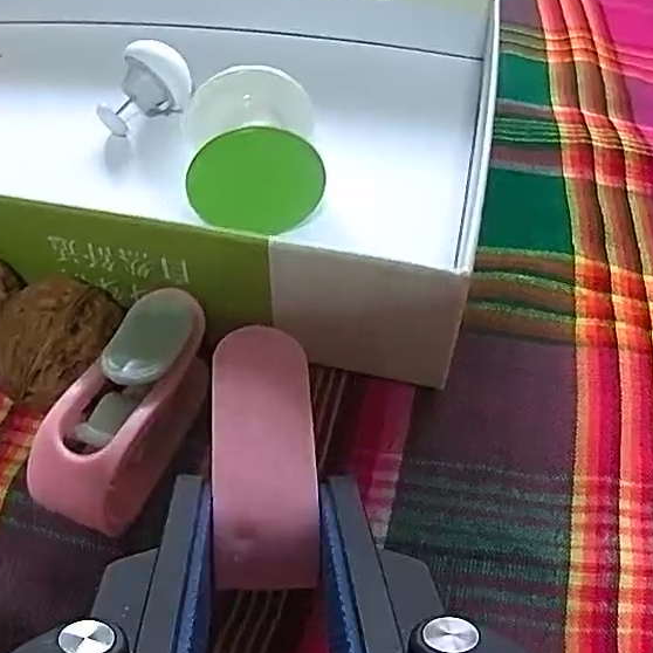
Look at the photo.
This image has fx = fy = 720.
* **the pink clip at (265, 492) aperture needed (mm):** 17
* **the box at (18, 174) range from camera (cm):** 21.0
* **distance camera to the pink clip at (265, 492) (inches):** 4.5
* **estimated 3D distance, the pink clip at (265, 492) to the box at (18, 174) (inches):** 5.6
